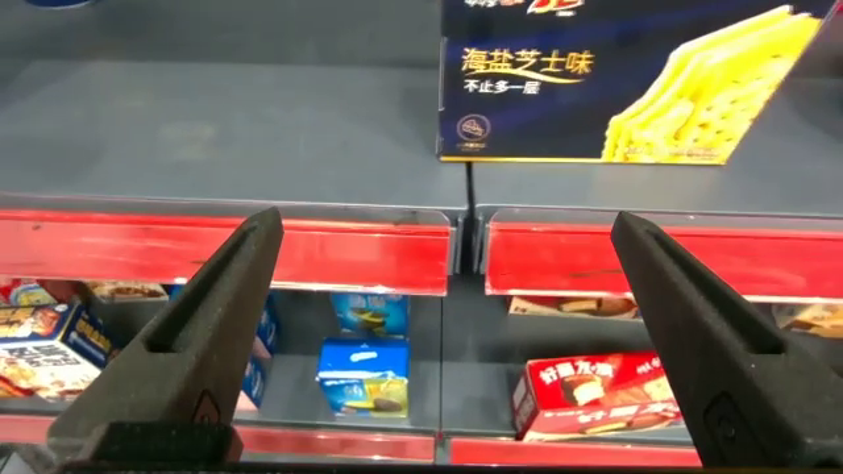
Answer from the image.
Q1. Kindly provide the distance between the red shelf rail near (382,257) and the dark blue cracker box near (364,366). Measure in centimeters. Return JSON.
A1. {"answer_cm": 25.9}

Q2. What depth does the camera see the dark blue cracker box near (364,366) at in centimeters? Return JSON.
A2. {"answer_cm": 44.7}

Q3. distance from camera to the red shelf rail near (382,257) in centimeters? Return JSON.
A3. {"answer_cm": 22.3}

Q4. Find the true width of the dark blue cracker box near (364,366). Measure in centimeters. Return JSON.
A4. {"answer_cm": 9.3}

